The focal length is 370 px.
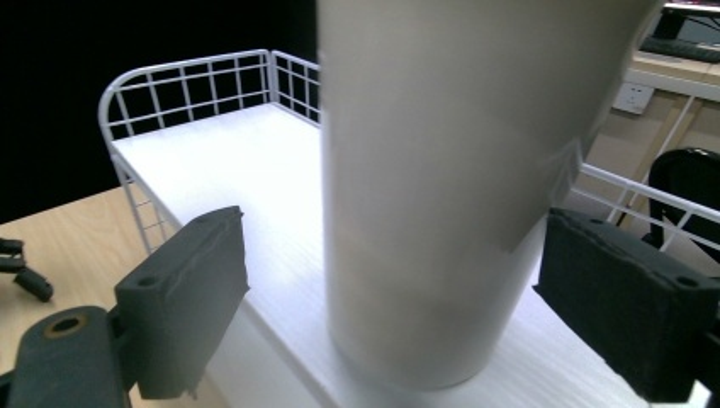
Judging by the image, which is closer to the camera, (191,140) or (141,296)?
(141,296)

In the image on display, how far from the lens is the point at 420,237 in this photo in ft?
0.336

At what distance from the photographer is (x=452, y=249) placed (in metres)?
0.103

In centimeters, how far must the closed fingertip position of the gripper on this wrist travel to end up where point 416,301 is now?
2.6

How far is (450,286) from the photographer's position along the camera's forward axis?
11.1 centimetres

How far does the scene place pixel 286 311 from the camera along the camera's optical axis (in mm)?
165

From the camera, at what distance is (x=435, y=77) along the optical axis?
81 mm

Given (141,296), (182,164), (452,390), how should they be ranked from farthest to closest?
(182,164) → (452,390) → (141,296)

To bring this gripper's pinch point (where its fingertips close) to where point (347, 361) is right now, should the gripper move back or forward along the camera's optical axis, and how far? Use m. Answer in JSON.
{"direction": "forward", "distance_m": 0.034}

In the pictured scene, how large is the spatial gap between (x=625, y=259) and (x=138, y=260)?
52.1cm

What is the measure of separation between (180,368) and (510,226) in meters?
0.086

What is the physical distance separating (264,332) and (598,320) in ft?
0.425

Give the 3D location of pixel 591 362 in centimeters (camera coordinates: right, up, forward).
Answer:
(9.9, -6.8, 15.7)

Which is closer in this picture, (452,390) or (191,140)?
(452,390)

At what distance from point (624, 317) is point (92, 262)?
1.808ft

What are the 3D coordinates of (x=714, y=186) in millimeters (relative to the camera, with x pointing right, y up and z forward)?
(585, 29, 606)

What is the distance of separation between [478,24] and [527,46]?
1.1 cm

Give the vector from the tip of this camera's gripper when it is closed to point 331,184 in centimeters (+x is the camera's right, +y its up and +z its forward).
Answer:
(-1.7, 1.3, 0.4)

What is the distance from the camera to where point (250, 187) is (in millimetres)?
247

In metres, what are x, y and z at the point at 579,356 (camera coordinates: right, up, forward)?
(0.096, -0.066, 0.159)

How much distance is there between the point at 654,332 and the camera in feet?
0.215

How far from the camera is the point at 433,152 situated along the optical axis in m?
0.089

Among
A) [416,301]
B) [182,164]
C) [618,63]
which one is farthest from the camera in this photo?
[182,164]

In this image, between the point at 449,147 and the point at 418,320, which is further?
the point at 418,320

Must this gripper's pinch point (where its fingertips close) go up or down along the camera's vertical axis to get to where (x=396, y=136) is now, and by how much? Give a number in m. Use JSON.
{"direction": "up", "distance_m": 0.023}

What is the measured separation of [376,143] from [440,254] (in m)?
0.036

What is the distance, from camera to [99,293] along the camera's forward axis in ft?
1.386
